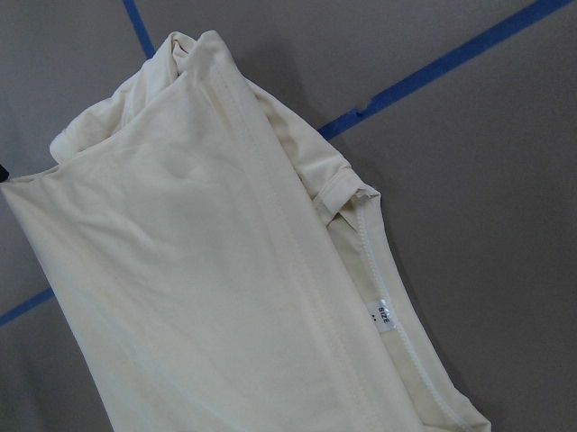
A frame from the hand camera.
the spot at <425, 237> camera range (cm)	25.5
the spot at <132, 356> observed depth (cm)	34.2
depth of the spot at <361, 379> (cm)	26.3
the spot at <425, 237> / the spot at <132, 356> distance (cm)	25.2
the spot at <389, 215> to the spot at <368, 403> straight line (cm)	11.9
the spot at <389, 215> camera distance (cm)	26.3
